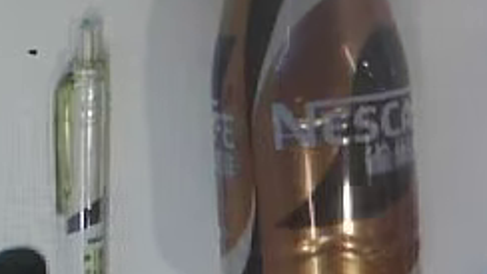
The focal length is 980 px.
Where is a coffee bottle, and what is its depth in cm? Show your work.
Location: (314, 151)
Opposite edges: (215, 49), (400, 38)
Span in pixels = √((400 − 215)² + (49 − 38)²) = 185 px
Actual span ≈ 5.1 cm
Distance = focal length × actual span ÷ span in pixels = 980 × 5.1 ÷ 185 = 27.0 cm
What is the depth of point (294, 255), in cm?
25.7
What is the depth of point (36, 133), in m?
0.304
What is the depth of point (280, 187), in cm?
25.6
